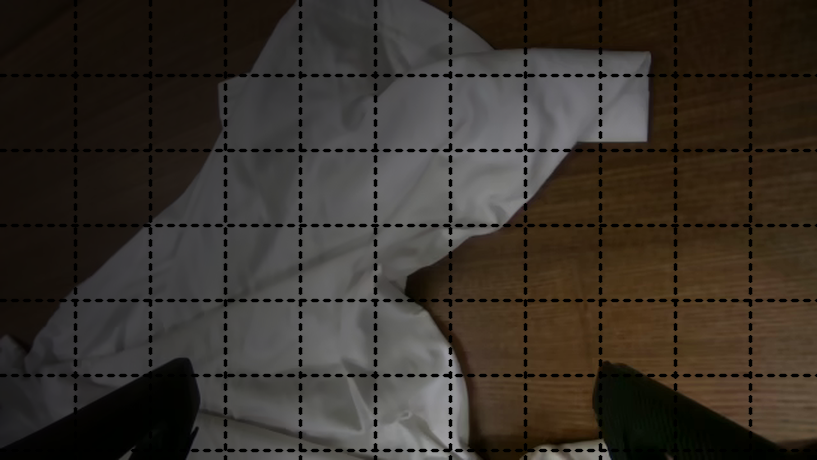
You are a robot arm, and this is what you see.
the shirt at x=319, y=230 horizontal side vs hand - Left
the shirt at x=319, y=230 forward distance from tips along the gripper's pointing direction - 186 mm
